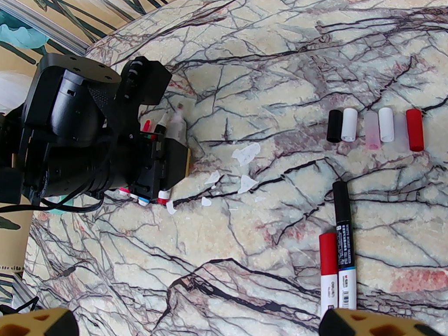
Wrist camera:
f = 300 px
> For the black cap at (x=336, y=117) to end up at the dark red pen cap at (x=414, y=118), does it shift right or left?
Right.
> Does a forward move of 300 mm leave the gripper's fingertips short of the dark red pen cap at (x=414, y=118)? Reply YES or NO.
NO.
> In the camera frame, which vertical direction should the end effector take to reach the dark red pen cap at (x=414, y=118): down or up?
Up.
